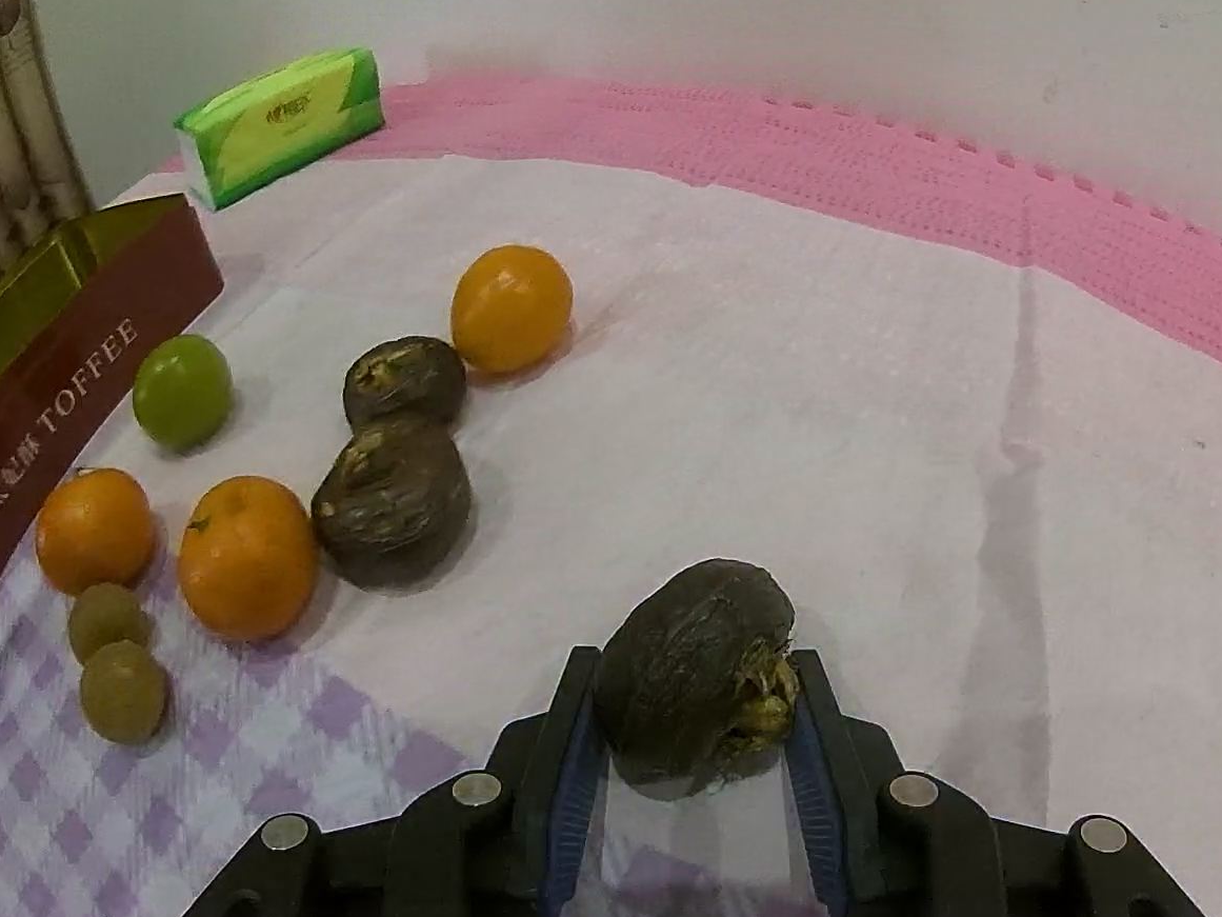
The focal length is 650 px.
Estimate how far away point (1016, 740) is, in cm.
12.0
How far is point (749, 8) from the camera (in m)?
0.318
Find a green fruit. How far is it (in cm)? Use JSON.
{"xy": [182, 386], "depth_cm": 15.5}
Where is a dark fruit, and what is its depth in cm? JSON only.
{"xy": [697, 685], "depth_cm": 9.7}
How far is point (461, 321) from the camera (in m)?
0.172
